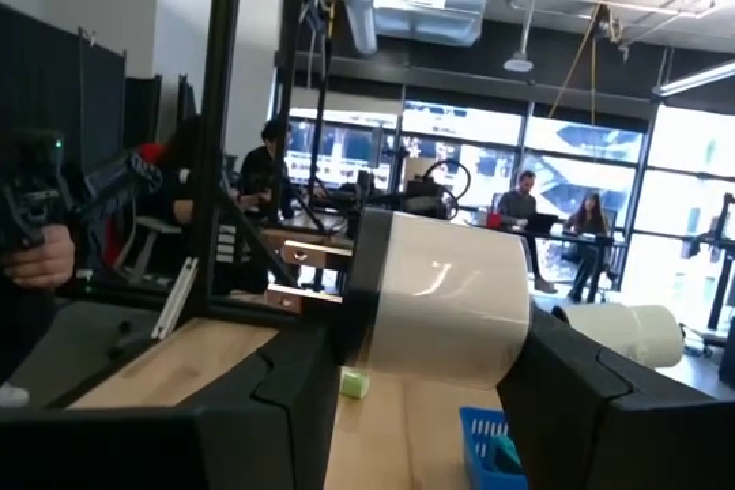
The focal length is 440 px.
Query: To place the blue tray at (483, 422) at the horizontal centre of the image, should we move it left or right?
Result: left
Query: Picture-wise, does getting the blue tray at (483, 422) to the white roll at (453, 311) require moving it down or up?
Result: up
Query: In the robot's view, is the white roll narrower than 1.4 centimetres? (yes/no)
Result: No
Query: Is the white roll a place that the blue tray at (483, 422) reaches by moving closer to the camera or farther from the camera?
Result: closer
